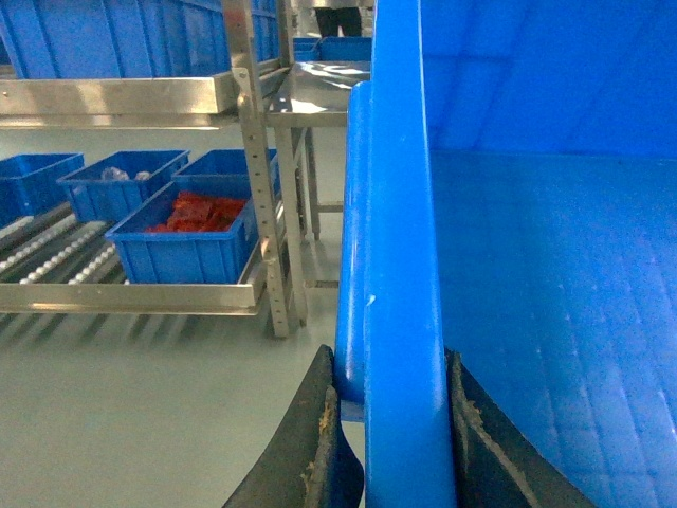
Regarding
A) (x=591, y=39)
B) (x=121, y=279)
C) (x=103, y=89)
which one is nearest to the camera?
(x=591, y=39)

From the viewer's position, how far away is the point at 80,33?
80.3cm

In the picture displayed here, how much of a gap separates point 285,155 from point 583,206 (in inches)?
38.14

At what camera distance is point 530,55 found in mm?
224

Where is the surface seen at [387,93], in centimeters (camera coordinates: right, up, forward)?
(1.0, 4.5, 11.3)

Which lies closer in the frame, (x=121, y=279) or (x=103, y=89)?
(x=103, y=89)

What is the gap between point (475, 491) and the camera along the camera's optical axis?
7.4cm

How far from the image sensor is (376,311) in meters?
0.084

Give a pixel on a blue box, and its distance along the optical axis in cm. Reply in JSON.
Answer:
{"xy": [185, 254], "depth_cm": 112.8}

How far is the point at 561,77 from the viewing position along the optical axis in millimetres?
234

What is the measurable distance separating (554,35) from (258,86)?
2.919 ft

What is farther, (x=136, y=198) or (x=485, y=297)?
(x=136, y=198)

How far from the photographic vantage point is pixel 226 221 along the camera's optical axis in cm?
139.7

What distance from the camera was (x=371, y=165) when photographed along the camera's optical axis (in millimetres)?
102

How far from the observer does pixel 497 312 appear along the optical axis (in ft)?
0.826

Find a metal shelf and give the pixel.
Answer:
[126,297]

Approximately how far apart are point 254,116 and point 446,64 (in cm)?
85.4

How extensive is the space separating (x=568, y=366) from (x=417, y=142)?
195 millimetres

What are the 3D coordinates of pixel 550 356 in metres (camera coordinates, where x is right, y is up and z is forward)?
(0.115, -0.053, 0.242)

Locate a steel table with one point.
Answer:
(317,100)
